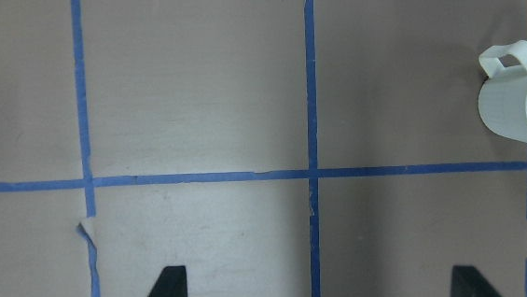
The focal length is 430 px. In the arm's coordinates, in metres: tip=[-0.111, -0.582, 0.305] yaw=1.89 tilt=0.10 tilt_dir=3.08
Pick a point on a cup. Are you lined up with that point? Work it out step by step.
Cup: at (520, 100)
Spot straight below the gripper: (286, 168)
Offset right in the image ≈ 0.206 m
Offset up in the image ≈ 0.068 m
Image right, in the arm's axes = (cos(yaw), sin(yaw)) = (cos(1.89), sin(1.89)) = (-0.314, 0.949)
Image up, in the arm's axes = (-sin(yaw), cos(yaw)) = (-0.949, -0.314)
Move = offset right × image right + offset up × image up = 0.206 × (-0.314, 0.949) + 0.068 × (-0.949, -0.314) = (-0.129, 0.174) m
Target = tip + move = (-0.111, -0.582) + (-0.129, 0.174) = (-0.240, -0.408) m
Length of the move = √((-0.129)² + 0.174²) = 0.217 m
Lined up (within 0.02 m)? 0.217 ≥ 0.02, so no
